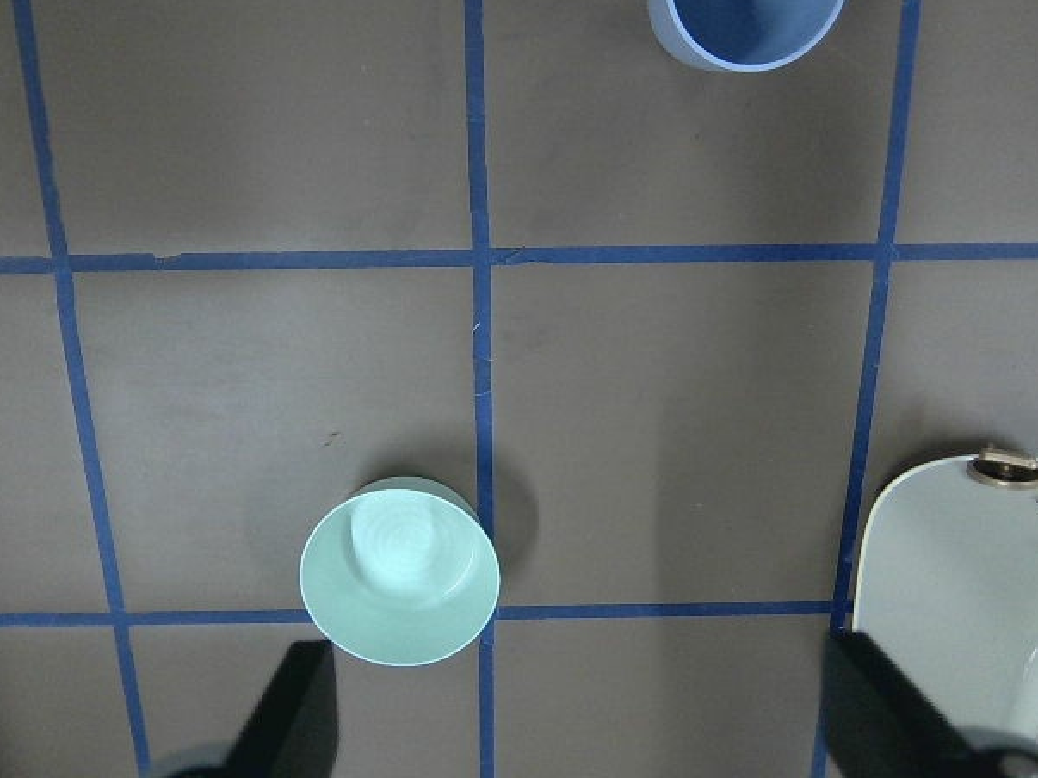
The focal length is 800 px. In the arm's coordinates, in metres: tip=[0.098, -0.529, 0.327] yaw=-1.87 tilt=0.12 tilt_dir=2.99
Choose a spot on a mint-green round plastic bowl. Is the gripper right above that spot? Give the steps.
Mint-green round plastic bowl: at (400, 574)
Going straight down, the gripper lands at: (528, 345)
Error right in the picture ≈ -0.087 m
Error up in the picture ≈ -0.151 m
Picture right, in the arm's axes = (cos(yaw), sin(yaw)) = (cos(-1.87), sin(-1.87)) = (-0.295, -0.956)
Picture up, in the arm's axes = (-sin(yaw), cos(yaw)) = (0.956, -0.295)
Move = error right × picture right + error up × picture up = -0.087 × (-0.295, -0.956) + (-0.151) × (0.956, -0.295) = (-0.119, 0.128) m
Goal = tip + move = (0.098, -0.529) + (-0.119, 0.128) = (-0.021, -0.401) m
Length of the move = √((-0.119)² + 0.128²) = 0.175 m
Lined up (within 0.02 m)? 0.175 ≥ 0.02, so no
